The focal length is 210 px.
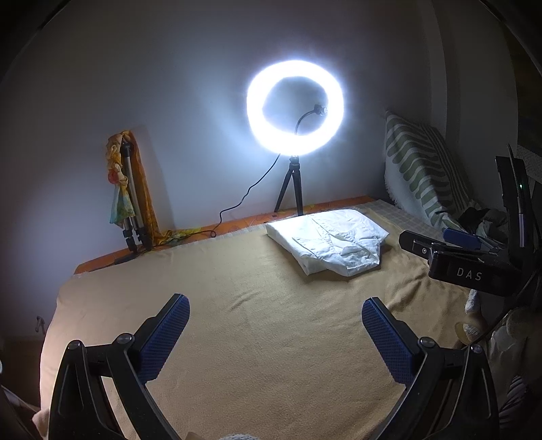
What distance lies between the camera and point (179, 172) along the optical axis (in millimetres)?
526

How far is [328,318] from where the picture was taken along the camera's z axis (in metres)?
0.311

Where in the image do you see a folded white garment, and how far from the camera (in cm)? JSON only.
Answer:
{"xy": [330, 242], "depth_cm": 45.9}

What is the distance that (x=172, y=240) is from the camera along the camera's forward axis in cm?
54.7

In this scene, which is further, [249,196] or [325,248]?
[249,196]

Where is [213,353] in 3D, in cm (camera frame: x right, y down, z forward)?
(-8.4, 16.8, 25.1)

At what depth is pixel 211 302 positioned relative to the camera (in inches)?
13.61

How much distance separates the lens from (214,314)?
0.315 m

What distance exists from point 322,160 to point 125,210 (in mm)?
646

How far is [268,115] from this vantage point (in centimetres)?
50.4

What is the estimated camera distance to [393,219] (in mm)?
629

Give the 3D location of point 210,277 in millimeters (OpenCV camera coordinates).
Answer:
(-130, 90, 414)

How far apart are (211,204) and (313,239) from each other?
328mm

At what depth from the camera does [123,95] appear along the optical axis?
34.9 centimetres

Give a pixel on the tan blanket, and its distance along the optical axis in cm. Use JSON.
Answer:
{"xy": [254, 338], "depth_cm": 27.5}

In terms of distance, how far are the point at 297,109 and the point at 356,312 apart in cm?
54.4

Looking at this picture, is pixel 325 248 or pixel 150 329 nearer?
pixel 150 329

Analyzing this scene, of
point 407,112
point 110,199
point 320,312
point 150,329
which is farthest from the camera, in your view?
point 407,112

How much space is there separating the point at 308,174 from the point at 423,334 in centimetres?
60.4
